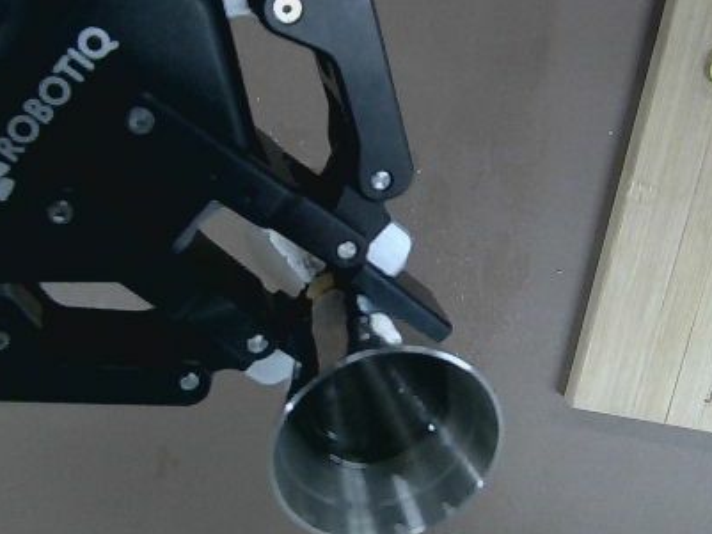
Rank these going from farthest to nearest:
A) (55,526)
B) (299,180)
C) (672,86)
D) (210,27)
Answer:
(55,526)
(672,86)
(299,180)
(210,27)

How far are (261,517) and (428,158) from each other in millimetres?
263

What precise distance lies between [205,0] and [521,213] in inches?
14.93

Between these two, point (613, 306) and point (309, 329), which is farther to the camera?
point (613, 306)

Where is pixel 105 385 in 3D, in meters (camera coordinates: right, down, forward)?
(-0.059, 0.028, 0.197)

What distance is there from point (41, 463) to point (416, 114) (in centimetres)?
33.2

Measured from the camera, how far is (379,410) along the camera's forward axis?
0.629ft

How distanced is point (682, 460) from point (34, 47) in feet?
1.673

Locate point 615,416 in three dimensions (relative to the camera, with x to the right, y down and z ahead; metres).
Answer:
(0.166, 0.096, 0.520)

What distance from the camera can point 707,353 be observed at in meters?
0.513

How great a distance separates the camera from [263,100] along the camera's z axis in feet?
1.631

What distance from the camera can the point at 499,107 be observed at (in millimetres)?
498

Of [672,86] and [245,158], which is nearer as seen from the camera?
[245,158]

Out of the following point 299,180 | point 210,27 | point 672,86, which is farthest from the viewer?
point 672,86

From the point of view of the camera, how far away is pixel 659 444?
541 mm

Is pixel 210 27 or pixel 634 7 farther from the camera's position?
pixel 634 7

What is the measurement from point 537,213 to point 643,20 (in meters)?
0.130

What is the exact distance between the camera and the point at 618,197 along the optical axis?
50.0cm

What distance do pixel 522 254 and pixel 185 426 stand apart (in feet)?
0.805

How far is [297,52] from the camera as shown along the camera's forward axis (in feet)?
1.614

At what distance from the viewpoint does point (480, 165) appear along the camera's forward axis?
1.656ft

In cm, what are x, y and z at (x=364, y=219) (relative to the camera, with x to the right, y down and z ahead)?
(0.2, -1.1, 19.4)

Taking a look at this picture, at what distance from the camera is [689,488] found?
0.548 m
